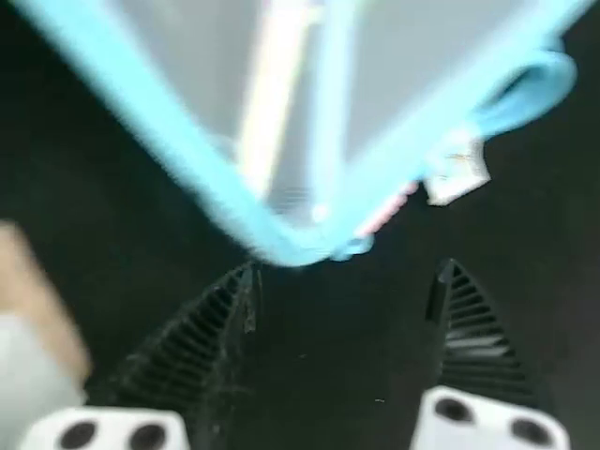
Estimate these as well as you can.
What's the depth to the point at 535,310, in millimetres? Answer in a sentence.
In this image, the depth of the point at 535,310 is roughly 255 millimetres.
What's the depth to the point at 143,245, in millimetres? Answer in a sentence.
In this image, the depth of the point at 143,245 is roughly 151 millimetres.
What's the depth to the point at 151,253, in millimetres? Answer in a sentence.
In this image, the depth of the point at 151,253 is roughly 153 millimetres.
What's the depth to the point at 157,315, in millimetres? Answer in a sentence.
In this image, the depth of the point at 157,315 is roughly 160 millimetres.
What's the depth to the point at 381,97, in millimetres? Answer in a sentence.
In this image, the depth of the point at 381,97 is roughly 168 millimetres.
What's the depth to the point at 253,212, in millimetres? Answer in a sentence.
In this image, the depth of the point at 253,212 is roughly 147 millimetres.
